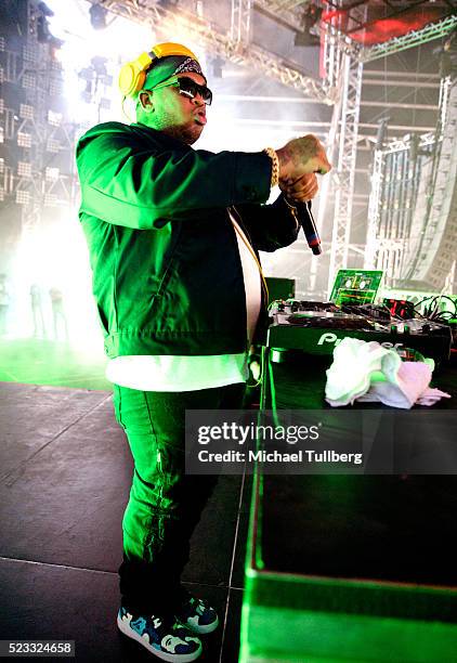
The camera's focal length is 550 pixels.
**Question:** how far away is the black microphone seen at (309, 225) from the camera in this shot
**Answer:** approx. 1.57m

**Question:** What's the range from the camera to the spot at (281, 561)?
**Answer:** approx. 0.65m

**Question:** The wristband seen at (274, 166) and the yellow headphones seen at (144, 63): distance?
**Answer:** approx. 0.52m

